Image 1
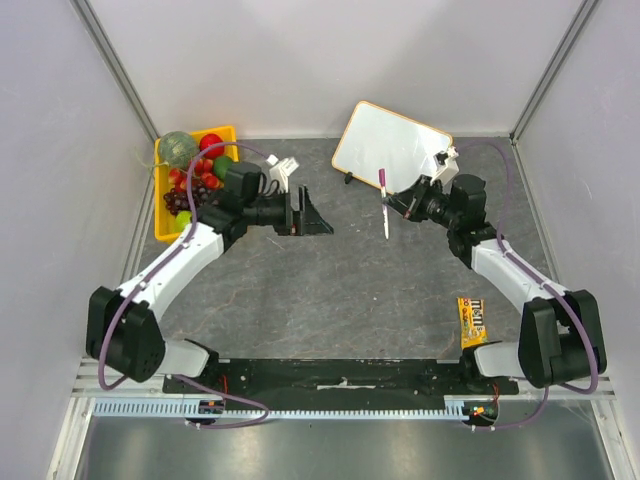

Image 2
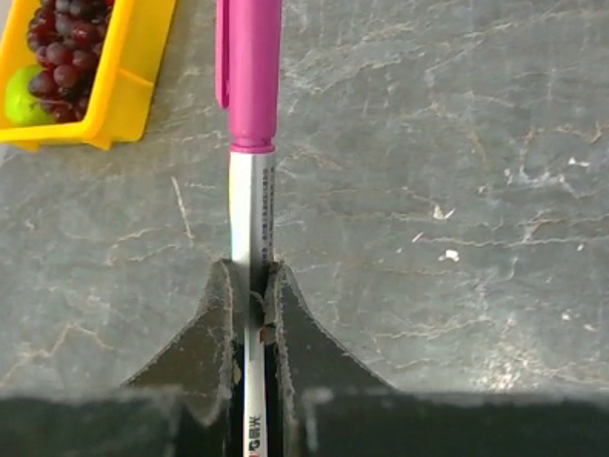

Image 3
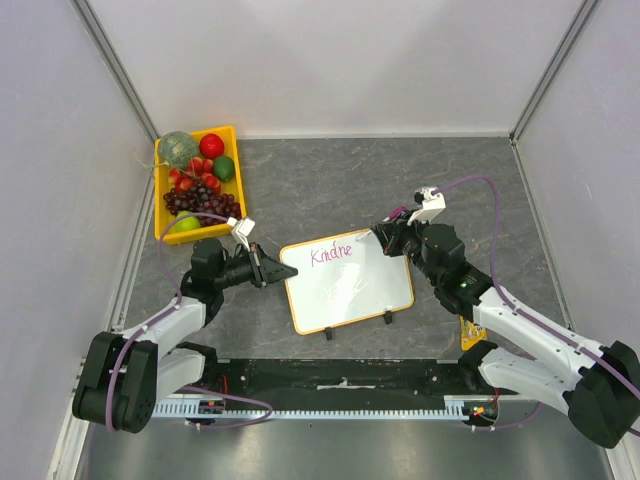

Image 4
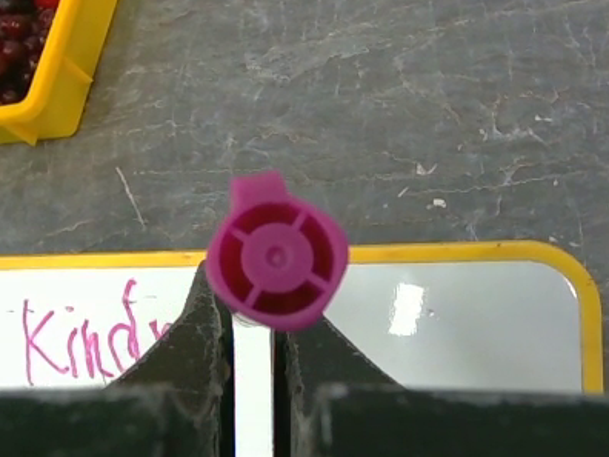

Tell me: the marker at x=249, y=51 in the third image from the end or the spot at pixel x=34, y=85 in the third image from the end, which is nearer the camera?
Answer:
marker at x=249, y=51 in the third image from the end
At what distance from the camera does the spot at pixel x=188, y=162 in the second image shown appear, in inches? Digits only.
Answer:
19.0
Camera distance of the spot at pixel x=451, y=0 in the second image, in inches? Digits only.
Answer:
14.2
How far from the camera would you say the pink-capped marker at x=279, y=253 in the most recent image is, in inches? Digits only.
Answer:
3.2
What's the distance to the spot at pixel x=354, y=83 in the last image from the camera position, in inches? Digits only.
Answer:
16.2
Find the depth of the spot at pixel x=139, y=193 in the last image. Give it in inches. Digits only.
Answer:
17.7
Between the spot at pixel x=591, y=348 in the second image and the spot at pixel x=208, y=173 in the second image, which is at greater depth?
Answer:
spot at pixel x=208, y=173 in the second image
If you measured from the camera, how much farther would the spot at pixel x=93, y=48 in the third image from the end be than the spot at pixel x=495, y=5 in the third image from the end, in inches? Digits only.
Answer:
7.6
